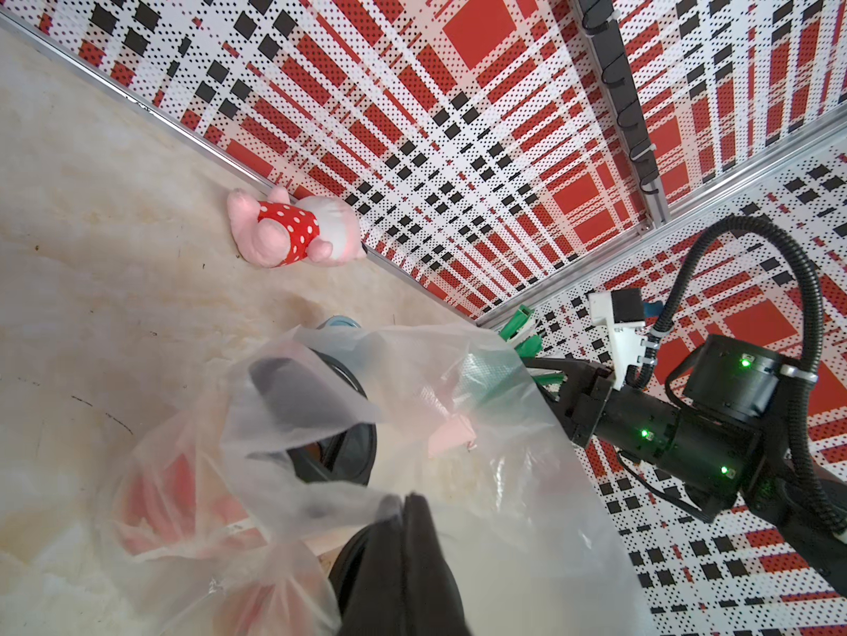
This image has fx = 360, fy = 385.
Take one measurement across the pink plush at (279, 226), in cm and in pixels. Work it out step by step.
True size ≈ 16.1 cm
Edges: (231, 227), (358, 225)
Apparent size = √((358 - 231)² + (227 - 225)²) = 127 px
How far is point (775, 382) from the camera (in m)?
0.285
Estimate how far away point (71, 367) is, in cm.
26.0
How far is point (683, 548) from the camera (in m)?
0.597
